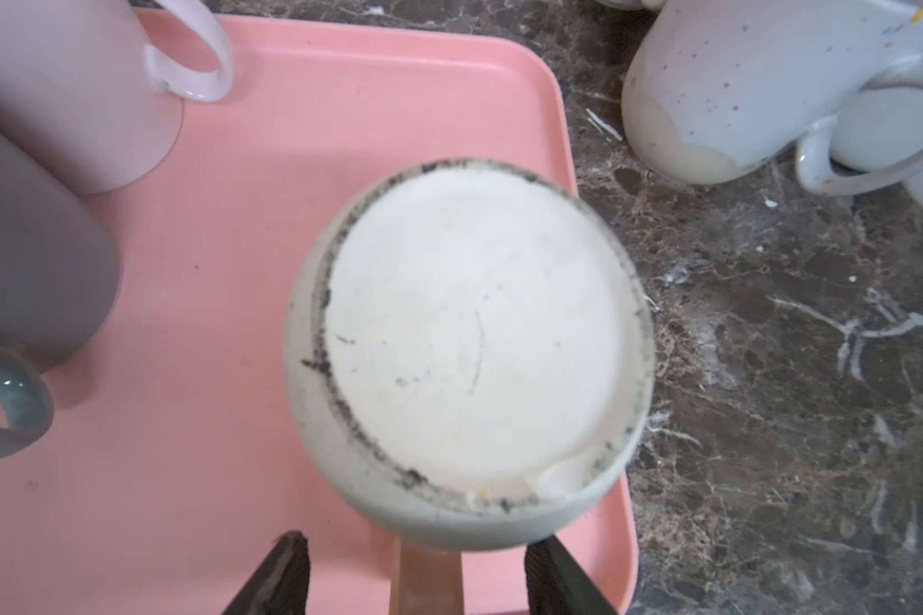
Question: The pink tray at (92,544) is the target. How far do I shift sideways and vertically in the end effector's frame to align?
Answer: left: 11.7 cm / down: 3.6 cm

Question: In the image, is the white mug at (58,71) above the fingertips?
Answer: yes

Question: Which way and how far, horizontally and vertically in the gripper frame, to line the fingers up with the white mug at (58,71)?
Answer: left: 12.2 cm / up: 10.7 cm

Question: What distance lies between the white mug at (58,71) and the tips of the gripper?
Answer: 18.8 cm

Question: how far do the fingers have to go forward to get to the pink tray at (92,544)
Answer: 3.2 cm

